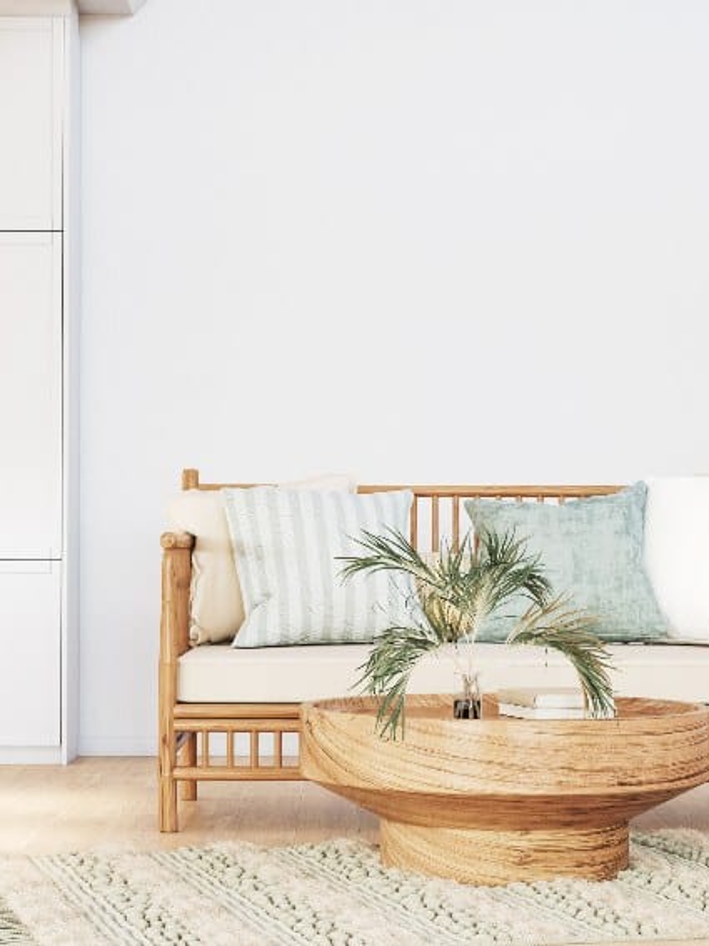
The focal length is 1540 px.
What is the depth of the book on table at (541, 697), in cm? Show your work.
Edges: (495, 696), (586, 699)
Real size ≈ 17.1 cm
Apparent size = √((586 - 495)² + (699 - 696)²) = 91 px
Distance from the camera = focal length × real size / apparent size = 1540 × 17.1 / 91 = 289.4 cm
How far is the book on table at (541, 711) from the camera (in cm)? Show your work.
Edges: (498, 710), (584, 715)
Real size ≈ 16.3 cm
Apparent size = √((584 - 498)² + (715 - 710)²) = 86 px
Distance from the camera = focal length × real size / apparent size = 1540 × 16.3 / 86 = 291.9 cm
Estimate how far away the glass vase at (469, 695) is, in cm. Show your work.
Edges: (467, 672), (467, 719)
Real size ≈ 9.0 cm
Apparent size = 719 - 672 = 47 px
Distance from the camera = focal length × real size / apparent size = 1540 × 9.0 / 47 = 294.9 cm
